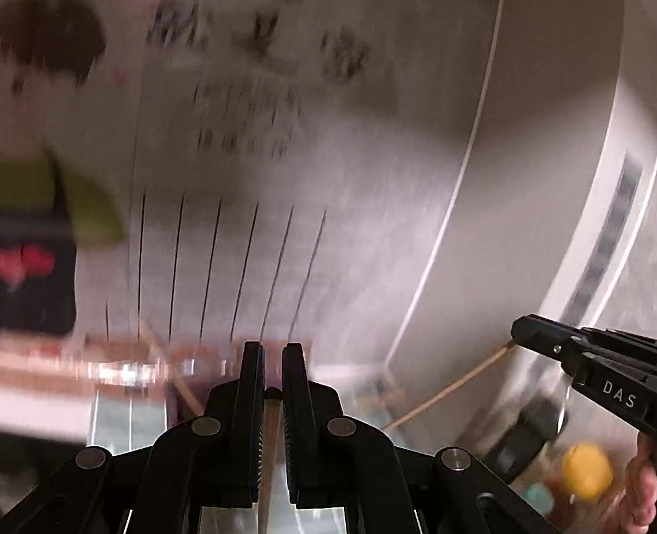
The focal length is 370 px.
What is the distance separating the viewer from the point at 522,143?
0.382m

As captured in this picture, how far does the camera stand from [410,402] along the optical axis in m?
0.549

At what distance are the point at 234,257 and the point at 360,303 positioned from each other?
197 mm

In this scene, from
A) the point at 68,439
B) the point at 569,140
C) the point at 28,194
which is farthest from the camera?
the point at 68,439

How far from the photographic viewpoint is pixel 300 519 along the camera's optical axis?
383 mm

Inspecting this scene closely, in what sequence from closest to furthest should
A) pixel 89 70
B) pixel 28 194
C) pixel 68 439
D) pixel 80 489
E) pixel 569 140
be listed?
pixel 80 489
pixel 89 70
pixel 28 194
pixel 569 140
pixel 68 439

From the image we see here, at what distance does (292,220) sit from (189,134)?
5.97 inches

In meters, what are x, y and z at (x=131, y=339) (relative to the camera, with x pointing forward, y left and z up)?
(0.420, 0.248, -0.095)

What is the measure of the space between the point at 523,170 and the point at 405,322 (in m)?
0.297

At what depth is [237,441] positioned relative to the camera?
0.076 metres

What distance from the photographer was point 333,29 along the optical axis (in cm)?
32.9

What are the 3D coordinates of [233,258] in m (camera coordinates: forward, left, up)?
(0.419, 0.109, 0.009)

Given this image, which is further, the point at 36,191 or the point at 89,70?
the point at 36,191

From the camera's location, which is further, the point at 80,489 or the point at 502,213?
the point at 502,213

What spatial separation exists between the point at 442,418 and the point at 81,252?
1.672 feet

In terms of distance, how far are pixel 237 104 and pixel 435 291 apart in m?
0.366

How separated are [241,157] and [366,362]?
0.387 m

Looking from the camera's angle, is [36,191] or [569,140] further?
[569,140]

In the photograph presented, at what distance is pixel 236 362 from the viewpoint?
490mm

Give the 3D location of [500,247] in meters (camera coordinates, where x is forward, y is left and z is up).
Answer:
(0.417, -0.210, 0.022)

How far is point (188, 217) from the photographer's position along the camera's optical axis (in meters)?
0.374

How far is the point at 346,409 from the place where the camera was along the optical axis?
56.9 centimetres

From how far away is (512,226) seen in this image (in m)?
0.401
